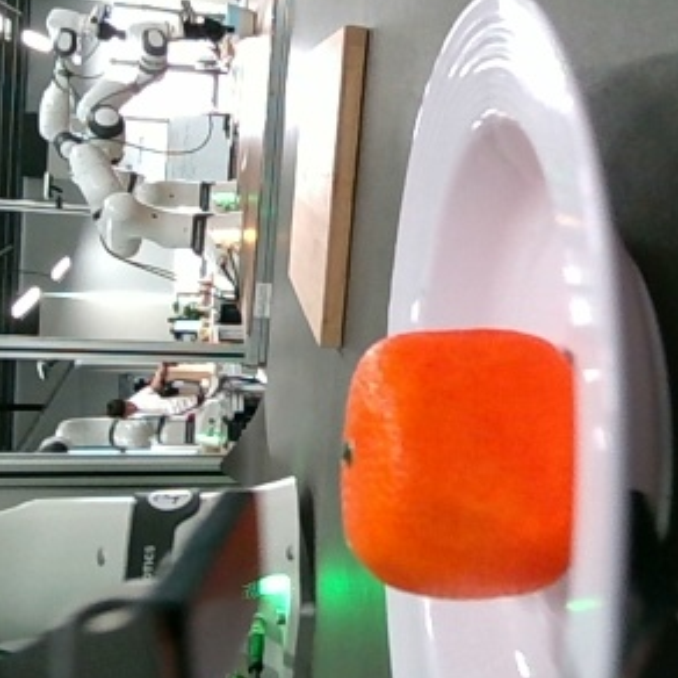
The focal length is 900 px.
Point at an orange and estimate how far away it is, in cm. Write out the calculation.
Position in the image: (460, 463)
Edges: (459, 330), (459, 600)
Apparent size = 600 - 330 = 270 px
Actual size: about 5.8 cm
Depth = focal length * actual size / apparent size = 900 * 5.8 / 270 = 19.3 cm
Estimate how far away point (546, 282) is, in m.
0.25
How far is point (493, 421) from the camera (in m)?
0.19
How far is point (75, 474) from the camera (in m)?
1.34
